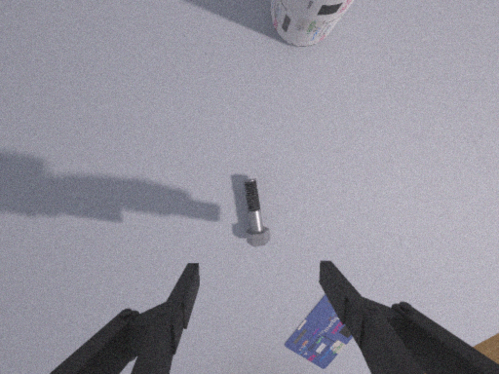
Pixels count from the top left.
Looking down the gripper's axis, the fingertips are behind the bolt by 62 millimeters.
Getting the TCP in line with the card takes 69 millimeters right and 117 millimeters down.
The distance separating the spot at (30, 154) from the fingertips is 222 millimeters.
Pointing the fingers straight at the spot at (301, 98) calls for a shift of 40 millimeters right and 116 millimeters up.
